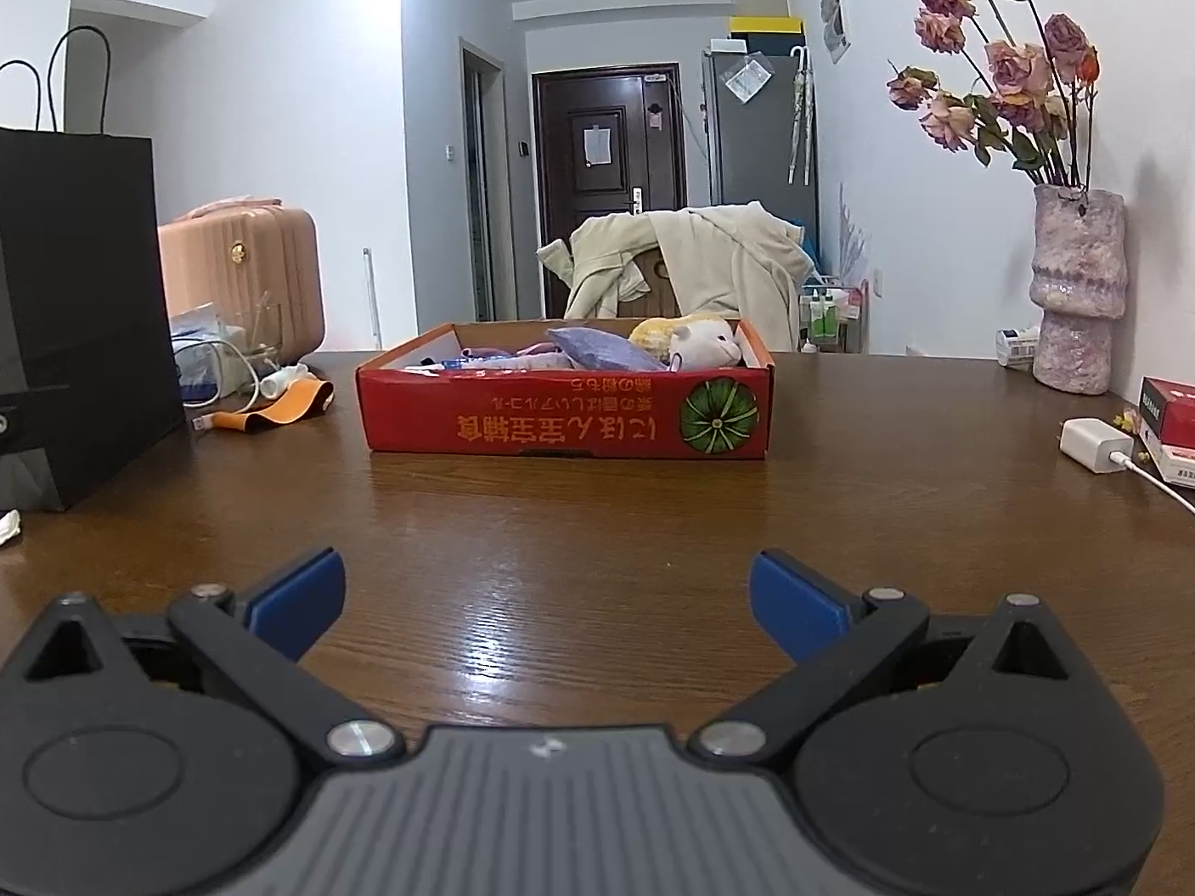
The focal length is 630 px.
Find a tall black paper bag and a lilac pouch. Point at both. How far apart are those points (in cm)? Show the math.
Tall black paper bag: at (51, 319), depth ≈ 40.4 cm
Lilac pouch: at (591, 349), depth ≈ 54.3 cm
Difference across the image ≈ 45.5 cm
Depth difference = 54.3 - 40.4 = 13.9 cm
Distance = √(difference across the image² + depth difference²) = √(45.5² + 13.9²) = 47.6 cm
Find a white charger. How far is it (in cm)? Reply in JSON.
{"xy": [1095, 442], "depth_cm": 35.9}
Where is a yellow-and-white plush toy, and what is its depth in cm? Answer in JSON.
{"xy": [696, 338], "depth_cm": 53.2}
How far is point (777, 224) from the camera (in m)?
1.216
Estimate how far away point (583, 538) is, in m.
0.361
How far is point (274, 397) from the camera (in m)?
0.696
